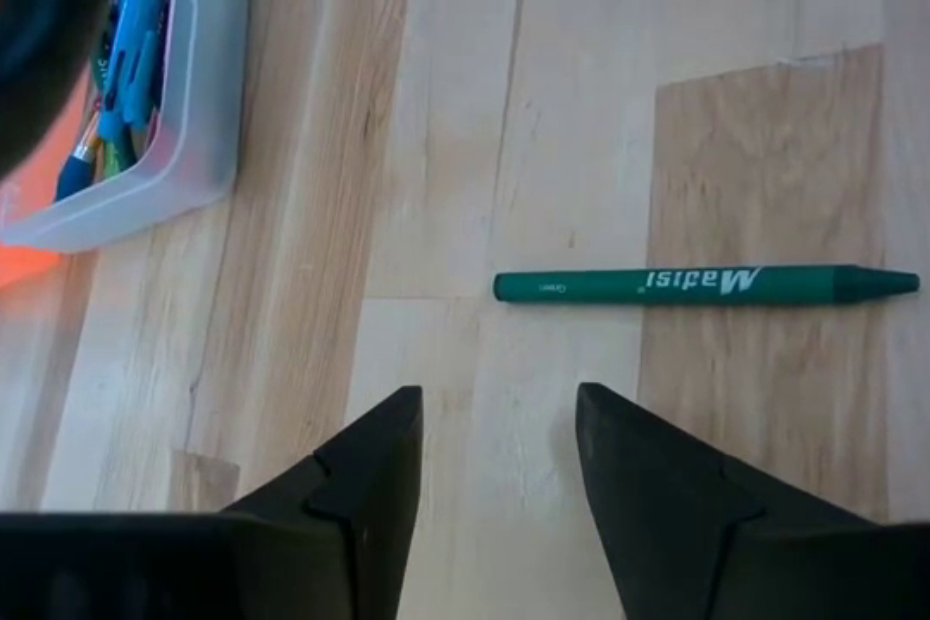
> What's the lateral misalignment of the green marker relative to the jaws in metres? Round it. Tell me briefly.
Probably 0.05m to the right.
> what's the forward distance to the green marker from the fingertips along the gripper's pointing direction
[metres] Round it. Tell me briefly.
0.02m ahead.
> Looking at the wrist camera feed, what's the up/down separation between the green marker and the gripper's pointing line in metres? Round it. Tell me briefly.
Estimate: 0.02m up.
